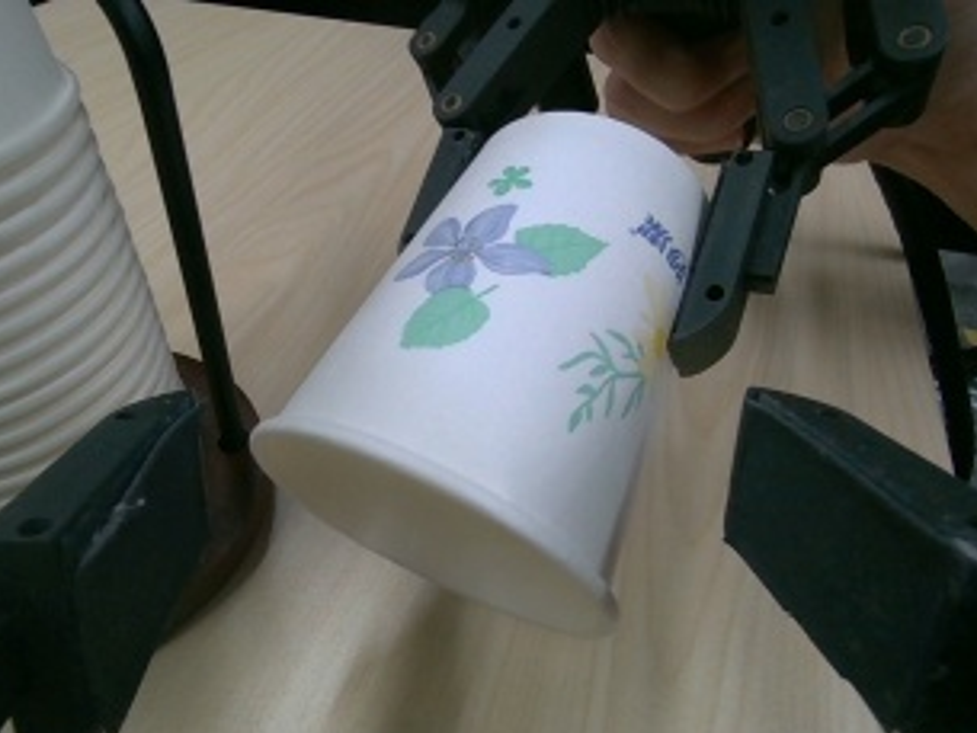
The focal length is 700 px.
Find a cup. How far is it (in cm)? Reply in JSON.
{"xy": [453, 440], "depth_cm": 9.0}
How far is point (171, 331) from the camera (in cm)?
25.1
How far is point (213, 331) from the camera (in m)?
0.16
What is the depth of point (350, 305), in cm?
26.3
